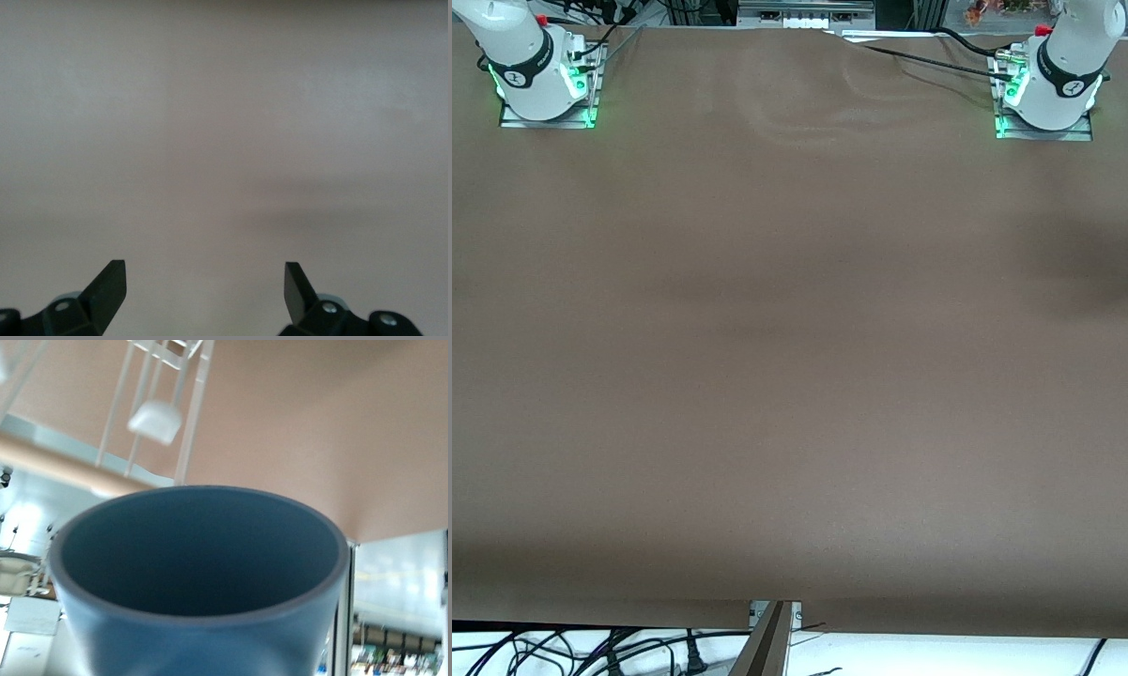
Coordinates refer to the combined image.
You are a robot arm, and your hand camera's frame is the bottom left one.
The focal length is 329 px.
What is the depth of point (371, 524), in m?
0.632
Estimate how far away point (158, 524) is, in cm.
12.1
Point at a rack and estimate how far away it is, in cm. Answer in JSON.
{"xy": [167, 391], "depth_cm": 33.0}
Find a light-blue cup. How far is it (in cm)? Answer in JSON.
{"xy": [201, 620], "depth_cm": 6.9}
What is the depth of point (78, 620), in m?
0.076
